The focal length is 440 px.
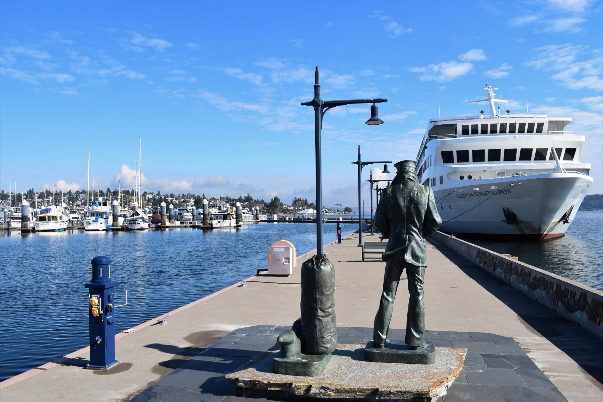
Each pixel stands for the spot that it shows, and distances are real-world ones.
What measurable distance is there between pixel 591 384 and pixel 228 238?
55.7 m

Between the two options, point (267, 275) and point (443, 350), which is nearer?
point (443, 350)

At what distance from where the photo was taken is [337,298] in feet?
33.2

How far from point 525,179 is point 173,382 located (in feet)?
90.2

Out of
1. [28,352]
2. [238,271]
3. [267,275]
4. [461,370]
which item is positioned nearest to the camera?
[461,370]

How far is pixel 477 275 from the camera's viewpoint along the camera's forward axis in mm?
13805

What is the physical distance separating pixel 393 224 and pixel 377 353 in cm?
151

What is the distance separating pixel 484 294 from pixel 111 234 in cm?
7258

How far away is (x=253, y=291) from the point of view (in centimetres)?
1130

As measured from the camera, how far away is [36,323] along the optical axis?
11.6m

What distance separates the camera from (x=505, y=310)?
29.0 ft

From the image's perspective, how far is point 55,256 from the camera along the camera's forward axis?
34.1 m

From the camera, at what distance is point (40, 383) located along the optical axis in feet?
16.9

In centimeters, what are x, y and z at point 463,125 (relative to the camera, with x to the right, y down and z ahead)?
(1364, -635, 3672)

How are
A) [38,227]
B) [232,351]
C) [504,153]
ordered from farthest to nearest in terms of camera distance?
[38,227] > [504,153] > [232,351]

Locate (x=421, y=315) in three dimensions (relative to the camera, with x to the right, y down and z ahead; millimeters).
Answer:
(1398, 1336, 5066)

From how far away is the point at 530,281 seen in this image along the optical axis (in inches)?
401

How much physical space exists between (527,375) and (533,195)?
25969 mm

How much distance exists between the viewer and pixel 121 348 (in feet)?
21.3

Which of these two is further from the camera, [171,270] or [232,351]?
[171,270]

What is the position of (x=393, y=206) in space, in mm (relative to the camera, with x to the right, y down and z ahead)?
(1100, 70, 5188)

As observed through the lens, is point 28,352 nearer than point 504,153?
Yes

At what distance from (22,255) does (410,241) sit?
38437 millimetres
